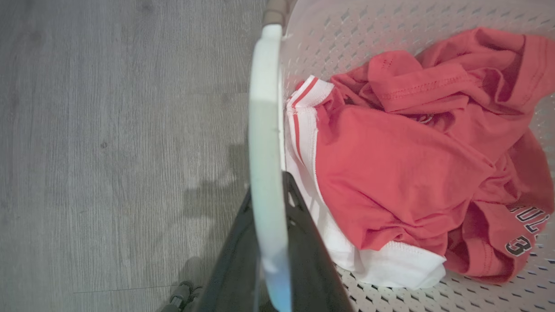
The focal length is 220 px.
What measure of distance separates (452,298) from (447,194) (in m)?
0.078

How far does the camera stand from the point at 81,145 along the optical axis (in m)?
0.357

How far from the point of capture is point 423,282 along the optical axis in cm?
17.3

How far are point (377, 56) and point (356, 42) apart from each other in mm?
32

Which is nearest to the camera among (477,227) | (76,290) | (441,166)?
(441,166)

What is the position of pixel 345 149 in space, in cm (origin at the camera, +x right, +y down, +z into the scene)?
(5.0, -0.5, 16.4)

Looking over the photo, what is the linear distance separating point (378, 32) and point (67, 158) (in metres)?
0.468

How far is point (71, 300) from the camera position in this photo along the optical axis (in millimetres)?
346

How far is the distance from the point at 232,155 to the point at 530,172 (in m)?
0.360

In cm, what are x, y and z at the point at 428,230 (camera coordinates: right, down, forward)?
(12.1, 6.0, 17.6)

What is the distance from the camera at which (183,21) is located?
1.253 ft

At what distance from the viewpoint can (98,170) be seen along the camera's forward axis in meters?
0.358

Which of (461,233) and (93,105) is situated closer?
(461,233)

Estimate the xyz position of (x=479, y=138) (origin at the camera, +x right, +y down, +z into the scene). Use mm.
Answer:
(164, -14, 174)

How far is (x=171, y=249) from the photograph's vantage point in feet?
1.193

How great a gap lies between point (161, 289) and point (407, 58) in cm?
45.6

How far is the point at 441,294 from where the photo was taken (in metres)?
0.166

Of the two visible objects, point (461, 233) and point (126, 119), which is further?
point (126, 119)

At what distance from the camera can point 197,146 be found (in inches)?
14.65

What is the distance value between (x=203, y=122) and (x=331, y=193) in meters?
0.280

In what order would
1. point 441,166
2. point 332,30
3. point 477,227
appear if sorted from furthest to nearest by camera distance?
point 477,227 → point 441,166 → point 332,30

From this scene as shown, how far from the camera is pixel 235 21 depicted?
0.390 meters
